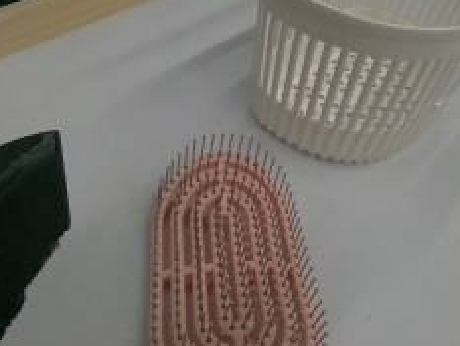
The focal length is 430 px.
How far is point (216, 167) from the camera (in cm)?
22.8
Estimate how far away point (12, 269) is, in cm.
6.8
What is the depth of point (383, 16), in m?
0.321
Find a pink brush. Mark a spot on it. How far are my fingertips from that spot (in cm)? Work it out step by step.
Where the fingertips would meet: at (273, 147), depth ~ 11.4 cm
Pink brush: at (235, 305), depth ~ 18.3 cm
Ahead = object depth - fingertip depth = 18.3 - 11.4 = 6.9 cm
Right of the fingertips ~ -1.0 cm
Down from the fingertips ~ 7.2 cm
Total distance = sqrt(ahead**2 + right**2 + down**2) = sqrt(6.9**2 + (-1.0)**2 + 7.2**2) = 10.0 cm
